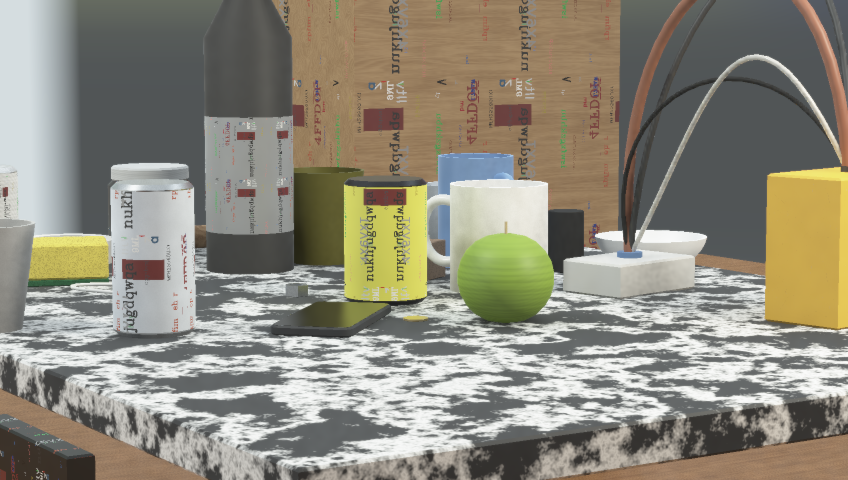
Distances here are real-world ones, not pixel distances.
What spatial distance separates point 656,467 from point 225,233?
8.457 ft

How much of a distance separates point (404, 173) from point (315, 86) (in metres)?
0.27

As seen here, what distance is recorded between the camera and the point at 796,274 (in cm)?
162.9

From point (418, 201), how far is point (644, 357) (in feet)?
1.10

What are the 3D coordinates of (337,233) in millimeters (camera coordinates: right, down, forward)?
(-88, -7, 2027)

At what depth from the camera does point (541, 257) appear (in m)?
1.63

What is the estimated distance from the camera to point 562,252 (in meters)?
1.97

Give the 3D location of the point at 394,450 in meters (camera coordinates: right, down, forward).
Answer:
(-0.017, 0.124, 1.165)

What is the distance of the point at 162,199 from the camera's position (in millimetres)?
1557

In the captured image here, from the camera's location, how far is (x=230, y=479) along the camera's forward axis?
1190 mm

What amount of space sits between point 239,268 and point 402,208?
0.28 meters

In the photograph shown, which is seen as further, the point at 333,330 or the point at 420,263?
the point at 420,263

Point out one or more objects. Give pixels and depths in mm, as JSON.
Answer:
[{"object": "nut", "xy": [296, 290], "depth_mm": 1800}, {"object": "can", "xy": [385, 239], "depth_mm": 1735}]

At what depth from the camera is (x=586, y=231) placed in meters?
4.42

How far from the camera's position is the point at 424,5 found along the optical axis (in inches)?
162.64

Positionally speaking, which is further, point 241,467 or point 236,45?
point 236,45

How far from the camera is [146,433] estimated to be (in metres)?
1.29

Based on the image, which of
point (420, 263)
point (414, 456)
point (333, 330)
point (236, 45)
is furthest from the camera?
point (236, 45)
